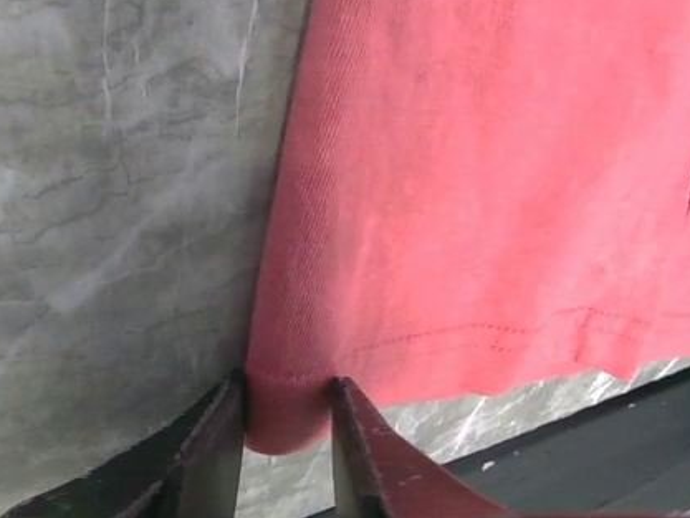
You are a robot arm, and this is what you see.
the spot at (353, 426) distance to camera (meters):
0.108
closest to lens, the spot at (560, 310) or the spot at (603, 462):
spot at (560, 310)
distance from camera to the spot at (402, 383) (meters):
0.169
